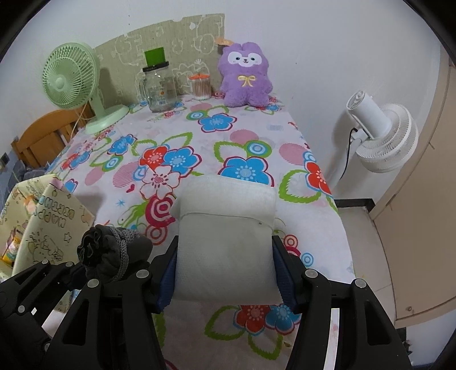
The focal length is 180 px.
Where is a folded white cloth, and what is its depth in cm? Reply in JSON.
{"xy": [225, 242], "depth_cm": 9.8}
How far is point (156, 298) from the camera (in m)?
0.062
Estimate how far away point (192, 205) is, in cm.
11.1
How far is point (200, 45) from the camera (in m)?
0.381
